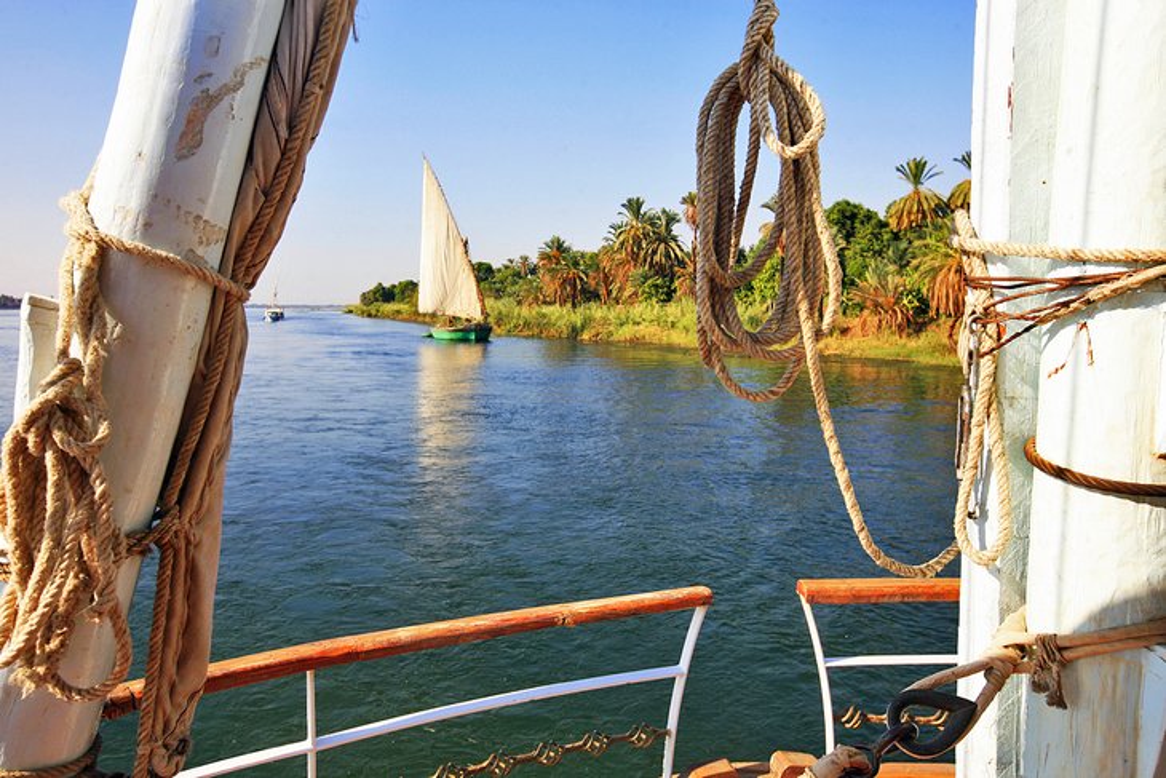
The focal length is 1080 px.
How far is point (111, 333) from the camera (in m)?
2.194
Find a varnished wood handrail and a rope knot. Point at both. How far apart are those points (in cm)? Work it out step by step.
Varnished wood handrail: pixel (420, 639), depth: about 242.2 cm
Rope knot: pixel (1048, 670), depth: about 224.8 cm
Gap across the image: about 133.7 cm
Depth gap = 242.2 - 224.8 = 17.4 cm
Total distance = sqrt(gap across the image^2 + depth gap^2) = sqrt(133.7^2 + 17.4^2) = 134.8 cm
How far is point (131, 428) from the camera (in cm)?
220.0
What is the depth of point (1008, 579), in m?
2.331
